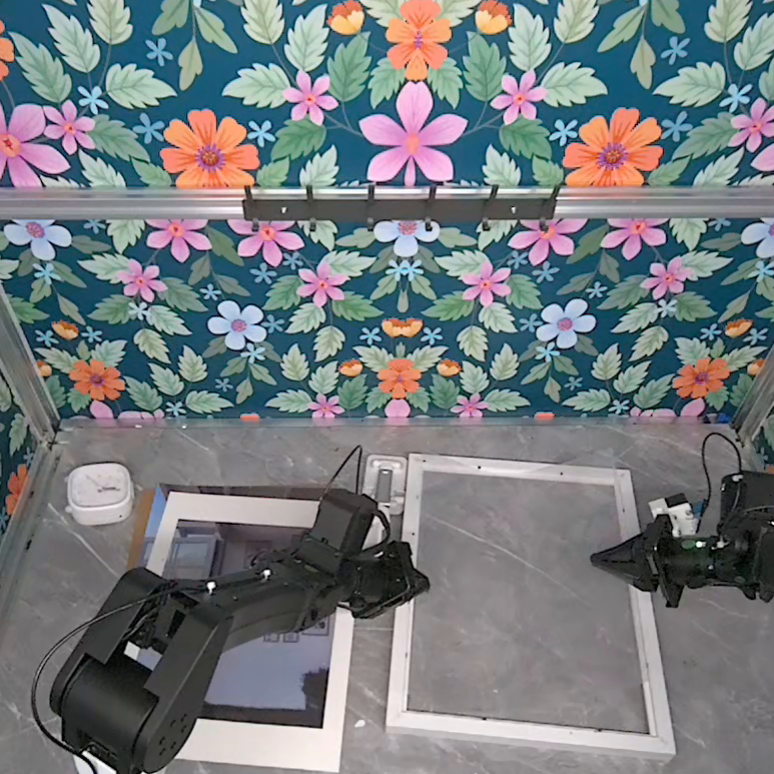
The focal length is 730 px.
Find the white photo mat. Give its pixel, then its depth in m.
(306, 749), 0.901 m
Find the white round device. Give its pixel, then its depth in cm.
(99, 492), 108.9 cm
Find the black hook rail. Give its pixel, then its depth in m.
(309, 209), 0.938 m
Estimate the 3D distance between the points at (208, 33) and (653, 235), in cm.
62.0
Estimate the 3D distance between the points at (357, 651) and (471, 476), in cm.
33.9
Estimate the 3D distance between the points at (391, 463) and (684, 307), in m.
0.49
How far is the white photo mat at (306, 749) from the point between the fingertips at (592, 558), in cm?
43.5
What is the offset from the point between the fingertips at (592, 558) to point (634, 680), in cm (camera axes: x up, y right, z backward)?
-15.4, 4.9, 1.5
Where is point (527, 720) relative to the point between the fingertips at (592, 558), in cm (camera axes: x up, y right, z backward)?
-19.9, -9.2, 3.3
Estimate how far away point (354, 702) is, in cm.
92.0
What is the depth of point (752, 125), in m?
0.89
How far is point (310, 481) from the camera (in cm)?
115.5
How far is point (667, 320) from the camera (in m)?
1.11
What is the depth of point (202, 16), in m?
0.79
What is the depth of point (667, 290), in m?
1.07
